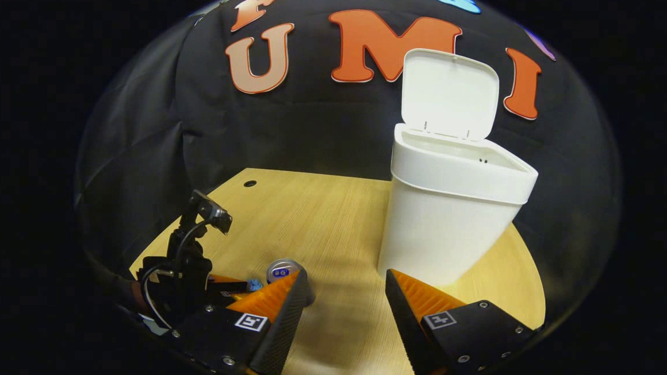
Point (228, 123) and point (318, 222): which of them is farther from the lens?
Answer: Point (228, 123)
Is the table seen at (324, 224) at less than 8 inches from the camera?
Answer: Nope
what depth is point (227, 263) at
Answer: 13.2 inches
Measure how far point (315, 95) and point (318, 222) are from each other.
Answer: 16.5 inches
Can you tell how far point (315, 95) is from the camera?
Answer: 19.3 inches
